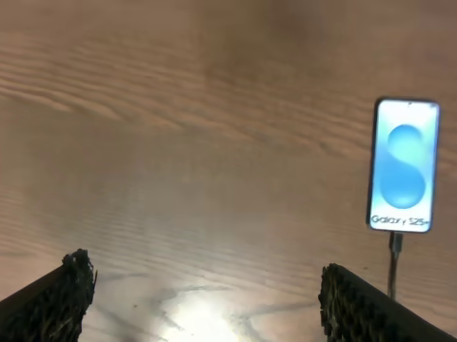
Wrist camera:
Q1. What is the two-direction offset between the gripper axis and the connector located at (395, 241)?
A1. right 23.0 centimeters, then down 17.0 centimeters

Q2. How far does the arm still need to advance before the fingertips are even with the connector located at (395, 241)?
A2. around 22.8 centimeters

